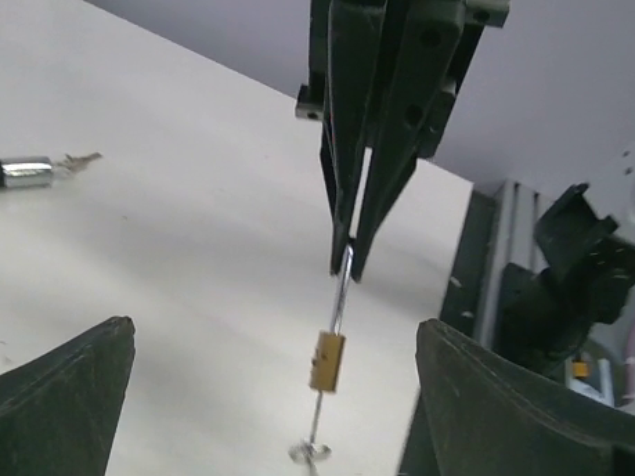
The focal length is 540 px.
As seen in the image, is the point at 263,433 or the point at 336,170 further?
the point at 263,433

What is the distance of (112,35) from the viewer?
737 millimetres

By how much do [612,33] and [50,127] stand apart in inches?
25.20

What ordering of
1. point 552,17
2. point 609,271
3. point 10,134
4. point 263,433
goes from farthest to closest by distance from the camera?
point 552,17, point 10,134, point 609,271, point 263,433

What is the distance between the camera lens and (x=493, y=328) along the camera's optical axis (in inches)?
20.66

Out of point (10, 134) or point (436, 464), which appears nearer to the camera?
point (436, 464)

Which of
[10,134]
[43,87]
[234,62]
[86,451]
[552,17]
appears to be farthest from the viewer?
[234,62]

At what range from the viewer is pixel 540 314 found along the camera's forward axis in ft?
1.606

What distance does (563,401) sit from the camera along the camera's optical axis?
0.092m

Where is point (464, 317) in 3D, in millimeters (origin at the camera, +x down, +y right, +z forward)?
(81, 147, 548)

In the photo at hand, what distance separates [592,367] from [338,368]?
40.0cm

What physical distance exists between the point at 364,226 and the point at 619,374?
0.420 m

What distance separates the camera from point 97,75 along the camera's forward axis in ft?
2.116

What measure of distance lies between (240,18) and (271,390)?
1.955 ft

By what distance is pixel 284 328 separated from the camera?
43.9 cm

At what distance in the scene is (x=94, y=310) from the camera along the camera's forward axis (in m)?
0.390

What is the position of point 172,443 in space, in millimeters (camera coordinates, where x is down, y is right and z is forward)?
(132, -93, 334)

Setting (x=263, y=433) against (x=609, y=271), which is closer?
(x=263, y=433)

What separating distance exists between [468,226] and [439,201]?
4.8cm

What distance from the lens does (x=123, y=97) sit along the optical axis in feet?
2.052

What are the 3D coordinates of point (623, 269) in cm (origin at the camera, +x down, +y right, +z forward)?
(2.5, 23.7, 42.8)

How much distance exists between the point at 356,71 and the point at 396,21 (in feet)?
0.080

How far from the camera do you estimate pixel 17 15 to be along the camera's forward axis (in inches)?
27.32
